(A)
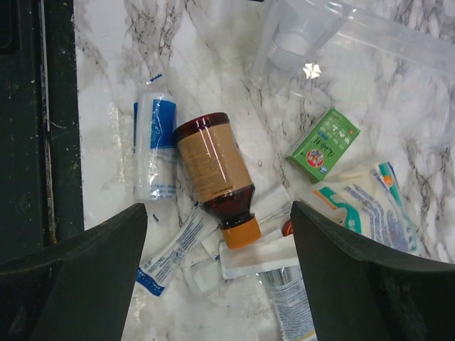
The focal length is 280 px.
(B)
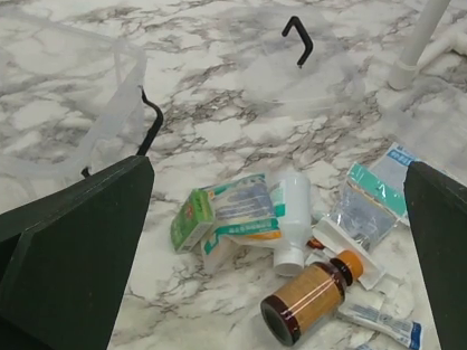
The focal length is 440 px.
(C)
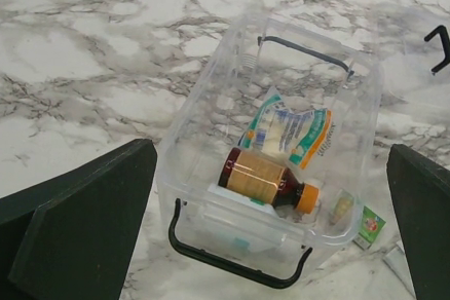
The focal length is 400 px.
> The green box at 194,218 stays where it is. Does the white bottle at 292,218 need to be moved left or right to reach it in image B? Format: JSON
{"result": "left"}
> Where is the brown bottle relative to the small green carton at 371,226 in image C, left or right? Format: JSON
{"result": "left"}
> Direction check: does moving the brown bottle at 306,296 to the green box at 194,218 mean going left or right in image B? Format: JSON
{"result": "left"}
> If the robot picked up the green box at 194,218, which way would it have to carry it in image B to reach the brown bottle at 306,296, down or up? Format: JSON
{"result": "down"}
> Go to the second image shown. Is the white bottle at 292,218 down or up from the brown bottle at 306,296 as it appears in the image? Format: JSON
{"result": "up"}
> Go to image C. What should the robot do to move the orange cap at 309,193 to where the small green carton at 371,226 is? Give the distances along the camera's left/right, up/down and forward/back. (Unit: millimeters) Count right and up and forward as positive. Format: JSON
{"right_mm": 65, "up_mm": -37, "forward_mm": 11}
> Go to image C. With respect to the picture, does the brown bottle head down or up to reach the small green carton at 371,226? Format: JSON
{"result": "down"}
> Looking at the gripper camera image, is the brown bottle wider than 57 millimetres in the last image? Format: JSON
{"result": false}
